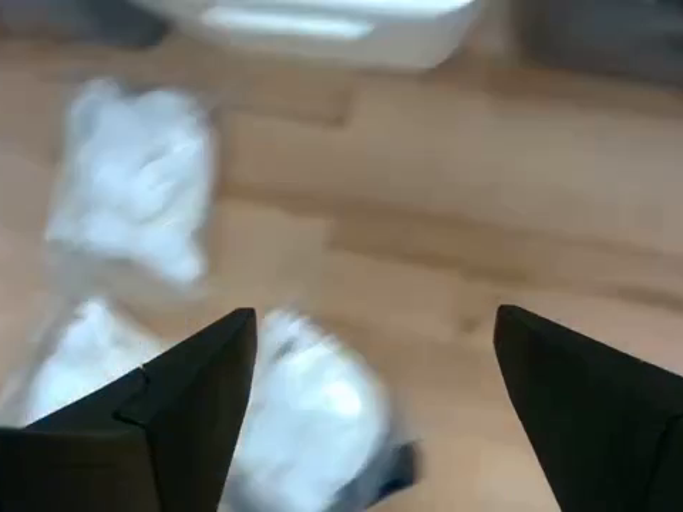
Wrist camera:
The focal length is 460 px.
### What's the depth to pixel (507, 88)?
20.4cm

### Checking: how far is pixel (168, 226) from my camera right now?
21.5cm

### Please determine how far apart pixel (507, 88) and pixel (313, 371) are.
15.0cm

